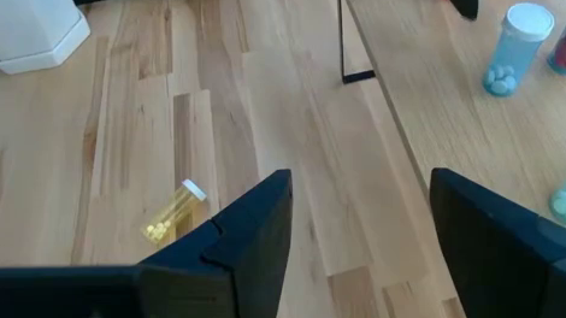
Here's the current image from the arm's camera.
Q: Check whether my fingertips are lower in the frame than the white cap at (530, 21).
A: yes
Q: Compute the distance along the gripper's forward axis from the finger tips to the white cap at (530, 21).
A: 135 millimetres
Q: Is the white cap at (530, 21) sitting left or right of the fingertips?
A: right
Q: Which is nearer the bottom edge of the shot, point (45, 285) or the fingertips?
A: point (45, 285)
